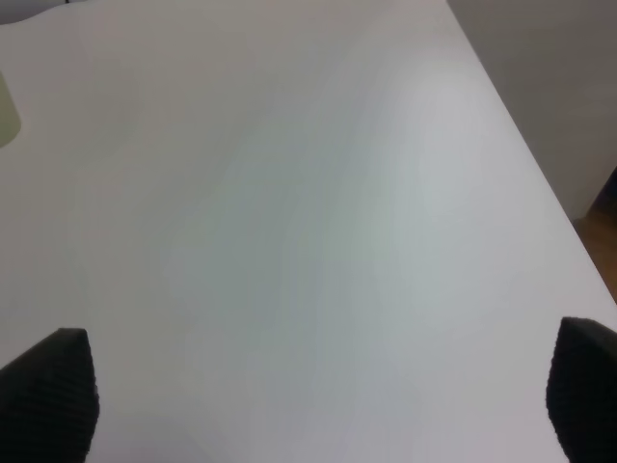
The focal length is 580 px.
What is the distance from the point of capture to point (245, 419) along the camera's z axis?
0.328 m

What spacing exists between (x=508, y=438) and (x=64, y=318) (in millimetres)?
275

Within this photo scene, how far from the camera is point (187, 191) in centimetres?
43.9

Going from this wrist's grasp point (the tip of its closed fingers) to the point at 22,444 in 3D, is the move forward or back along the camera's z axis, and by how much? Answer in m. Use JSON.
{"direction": "back", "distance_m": 0.029}

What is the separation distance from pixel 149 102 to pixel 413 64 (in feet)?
0.788

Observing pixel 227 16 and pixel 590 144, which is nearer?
pixel 227 16

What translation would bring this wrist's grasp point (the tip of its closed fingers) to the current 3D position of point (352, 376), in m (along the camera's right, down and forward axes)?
(0.022, 0.053, 0.224)

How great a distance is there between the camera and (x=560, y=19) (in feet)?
2.526

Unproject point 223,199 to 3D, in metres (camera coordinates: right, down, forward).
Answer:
(-0.062, -0.027, 0.434)

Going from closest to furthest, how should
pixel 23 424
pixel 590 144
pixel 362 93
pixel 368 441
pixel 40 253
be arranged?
pixel 23 424 < pixel 368 441 < pixel 40 253 < pixel 362 93 < pixel 590 144

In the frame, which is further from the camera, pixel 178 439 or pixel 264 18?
pixel 264 18

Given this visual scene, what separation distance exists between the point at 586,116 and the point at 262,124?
2.238ft

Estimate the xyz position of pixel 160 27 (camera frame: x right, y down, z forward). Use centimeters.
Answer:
(-14.4, -20.5, 57.9)

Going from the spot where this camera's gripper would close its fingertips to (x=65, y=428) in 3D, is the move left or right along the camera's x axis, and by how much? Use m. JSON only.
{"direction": "left", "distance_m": 0.048}

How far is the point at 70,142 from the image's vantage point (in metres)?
0.475

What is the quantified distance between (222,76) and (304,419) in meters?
0.328

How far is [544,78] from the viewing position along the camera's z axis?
85.7 centimetres

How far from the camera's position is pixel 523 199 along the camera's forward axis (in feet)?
1.416

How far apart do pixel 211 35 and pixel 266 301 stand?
31.4cm

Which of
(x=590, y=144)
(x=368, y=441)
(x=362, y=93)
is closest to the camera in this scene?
(x=368, y=441)

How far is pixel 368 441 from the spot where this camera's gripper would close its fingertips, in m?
0.218

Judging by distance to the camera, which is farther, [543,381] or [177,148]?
[177,148]

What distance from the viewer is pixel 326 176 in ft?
1.474

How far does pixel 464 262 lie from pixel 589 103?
66.9cm

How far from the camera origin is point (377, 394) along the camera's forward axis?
1.104 ft

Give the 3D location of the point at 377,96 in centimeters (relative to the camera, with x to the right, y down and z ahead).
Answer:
(6.2, -12.1, 50.9)

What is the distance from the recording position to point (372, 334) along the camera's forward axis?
361 mm
